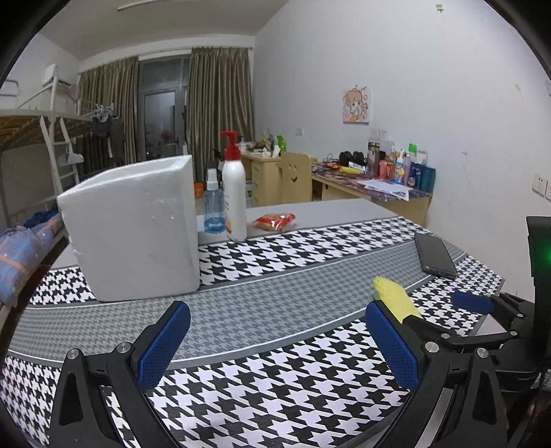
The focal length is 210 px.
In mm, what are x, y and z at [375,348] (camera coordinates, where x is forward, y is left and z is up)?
(186, -104, -115)

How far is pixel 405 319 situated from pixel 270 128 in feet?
10.532

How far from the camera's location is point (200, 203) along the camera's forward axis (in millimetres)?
2957

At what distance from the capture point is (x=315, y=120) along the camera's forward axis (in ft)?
6.048

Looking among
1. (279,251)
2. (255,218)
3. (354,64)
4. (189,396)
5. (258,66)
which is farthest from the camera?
(258,66)

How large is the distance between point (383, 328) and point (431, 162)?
1273 millimetres

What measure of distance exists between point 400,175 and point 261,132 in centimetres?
276.1

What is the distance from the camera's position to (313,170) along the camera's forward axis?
3.699 ft

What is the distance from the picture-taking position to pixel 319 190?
1.220m

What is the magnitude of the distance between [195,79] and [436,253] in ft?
13.162

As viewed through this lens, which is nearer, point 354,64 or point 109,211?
point 109,211

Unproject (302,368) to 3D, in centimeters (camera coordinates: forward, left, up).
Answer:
(17.3, -2.4, -12.0)

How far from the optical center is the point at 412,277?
0.964 ft

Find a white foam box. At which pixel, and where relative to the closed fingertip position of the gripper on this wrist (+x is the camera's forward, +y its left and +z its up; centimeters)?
(131, 227), offset (6.4, 16.1, 4.8)

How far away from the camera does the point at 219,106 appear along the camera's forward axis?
306.5cm

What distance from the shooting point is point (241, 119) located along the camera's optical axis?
3.318 m

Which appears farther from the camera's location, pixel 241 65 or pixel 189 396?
pixel 241 65

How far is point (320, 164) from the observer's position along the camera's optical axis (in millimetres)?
1388
